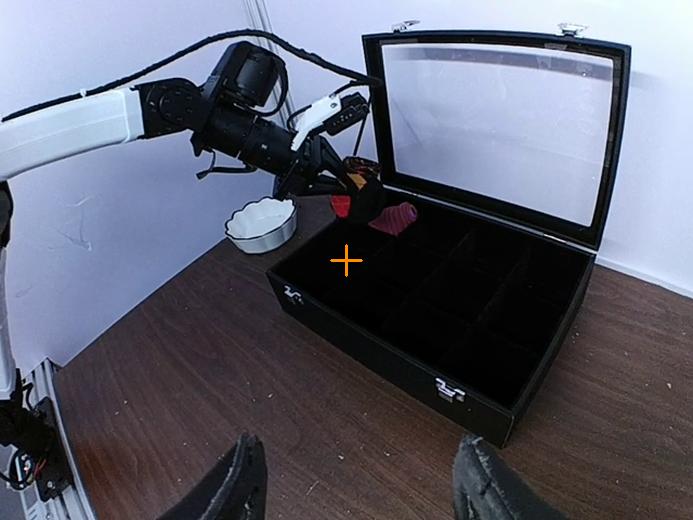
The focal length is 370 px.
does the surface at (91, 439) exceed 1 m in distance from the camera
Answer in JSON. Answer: {"result": false}
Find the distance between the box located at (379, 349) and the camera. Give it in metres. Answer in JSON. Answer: {"result_m": 0.362}
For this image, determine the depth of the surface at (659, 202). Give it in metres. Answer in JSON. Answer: {"result_m": 0.357}
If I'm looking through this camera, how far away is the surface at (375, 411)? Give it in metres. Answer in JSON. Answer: {"result_m": 0.376}
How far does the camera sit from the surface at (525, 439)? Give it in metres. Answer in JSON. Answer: {"result_m": 0.309}
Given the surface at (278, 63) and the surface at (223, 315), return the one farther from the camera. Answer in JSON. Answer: {"result": "surface at (223, 315)"}
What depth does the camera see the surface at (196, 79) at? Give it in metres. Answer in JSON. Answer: {"result_m": 0.621}
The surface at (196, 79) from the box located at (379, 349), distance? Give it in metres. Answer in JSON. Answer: {"result_m": 0.612}
